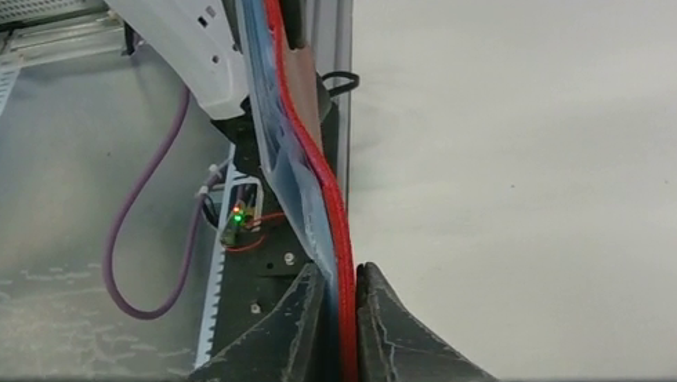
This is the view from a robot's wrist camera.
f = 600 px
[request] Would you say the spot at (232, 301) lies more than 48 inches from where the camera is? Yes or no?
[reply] no
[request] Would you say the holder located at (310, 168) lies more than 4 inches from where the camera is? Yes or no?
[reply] yes
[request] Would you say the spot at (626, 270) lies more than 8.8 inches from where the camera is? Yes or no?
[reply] yes
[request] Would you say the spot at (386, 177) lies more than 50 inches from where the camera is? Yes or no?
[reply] no
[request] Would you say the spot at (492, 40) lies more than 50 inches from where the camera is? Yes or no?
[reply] no
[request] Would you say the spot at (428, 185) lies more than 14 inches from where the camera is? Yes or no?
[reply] yes
